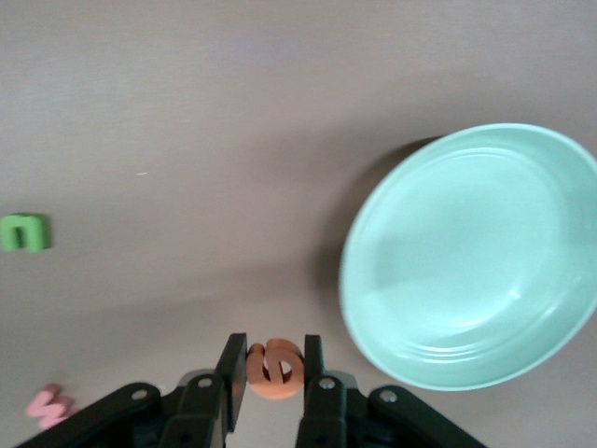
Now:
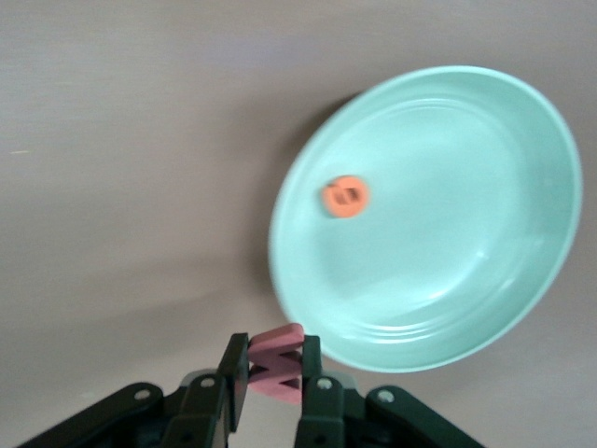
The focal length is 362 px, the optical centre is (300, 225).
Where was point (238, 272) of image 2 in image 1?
[305, 288]
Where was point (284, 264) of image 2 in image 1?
[349, 283]
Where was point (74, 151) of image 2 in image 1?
[183, 176]
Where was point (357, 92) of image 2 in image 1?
[422, 140]
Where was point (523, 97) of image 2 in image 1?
[569, 152]
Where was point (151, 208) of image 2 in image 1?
[239, 227]
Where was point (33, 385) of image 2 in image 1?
[117, 375]
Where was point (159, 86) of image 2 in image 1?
[260, 127]
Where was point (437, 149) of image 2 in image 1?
[488, 191]
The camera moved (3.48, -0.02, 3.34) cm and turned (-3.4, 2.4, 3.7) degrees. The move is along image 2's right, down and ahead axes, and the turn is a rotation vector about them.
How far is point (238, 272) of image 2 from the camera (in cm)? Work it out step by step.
Same point in image 1: (305, 288)
Lens distortion: small
With the camera's turn undone = (305, 288) rotated by (3.4, -2.4, -3.7) degrees = (293, 266)
Disparity in x = 293 − 238 = 55 px
Pixels from centre = 293 − 300 = -7 px
Depth = (focal length × move right − pixels from centre × move ahead) / disparity = (362 × 3.48 − (-7) × 3.34) / 55 = (1259.76 − (-23.38)) / 55 = 1283.14 / 55 = 23.3 cm
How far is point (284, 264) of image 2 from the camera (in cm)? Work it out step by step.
Same point in image 1: (349, 283)
Lens distortion: small
With the camera's turn undone = (349, 283) rotated by (3.4, -2.4, -3.7) degrees = (336, 258)
Disparity in x = 336 − 284 = 52 px
Pixels from centre = 336 − 300 = 36 px
Depth = (focal length × move right − pixels from centre × move ahead) / disparity = (362 × 3.48 − 36 × 3.34) / 52 = (1259.76 − 120.24) / 52 = 1139.52 / 52 = 21.9 cm
